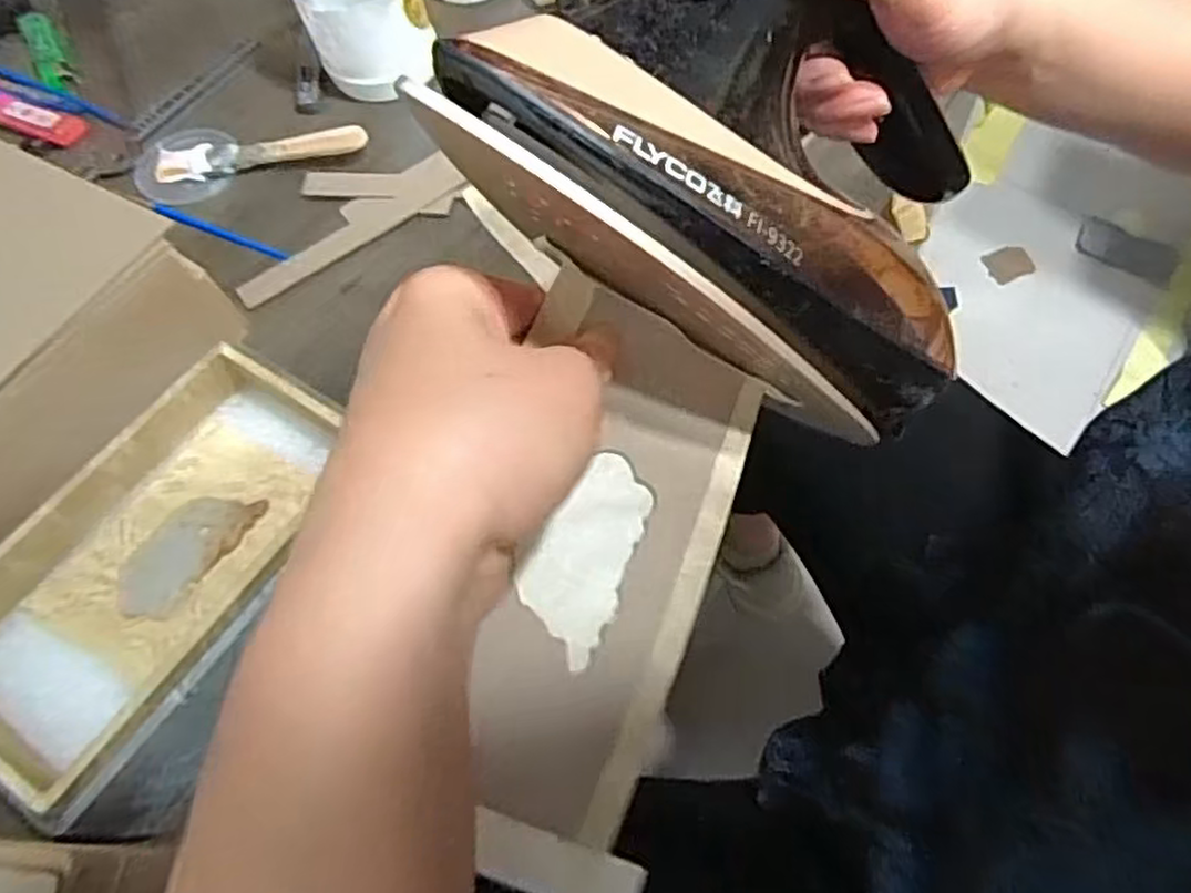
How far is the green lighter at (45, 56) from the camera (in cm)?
58.3
